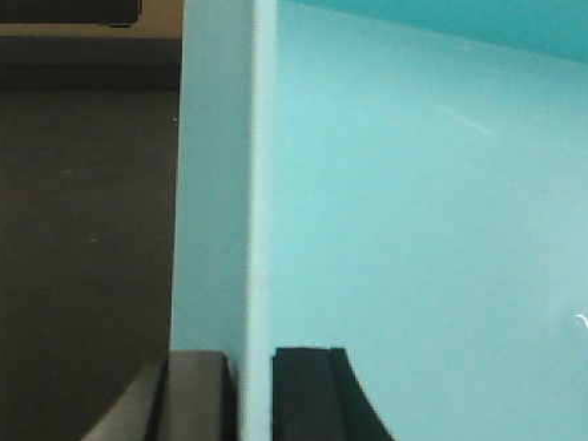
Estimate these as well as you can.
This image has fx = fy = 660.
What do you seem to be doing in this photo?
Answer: I seem to be positioning my gripper at the edge of a light blue object, perhaps to grasp it.
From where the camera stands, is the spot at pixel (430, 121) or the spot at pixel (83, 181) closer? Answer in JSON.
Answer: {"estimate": "spot at pixel (430, 121)"}
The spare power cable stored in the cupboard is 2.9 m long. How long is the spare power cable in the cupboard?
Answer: The spare power cable is 2.9 m long.
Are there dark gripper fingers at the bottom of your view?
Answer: Yes, two dark fingers can be seen at the bottom.
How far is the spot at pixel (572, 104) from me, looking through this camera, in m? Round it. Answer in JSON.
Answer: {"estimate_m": 0.27}
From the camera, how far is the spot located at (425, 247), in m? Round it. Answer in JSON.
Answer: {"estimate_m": 0.23}
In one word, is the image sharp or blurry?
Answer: Blurry
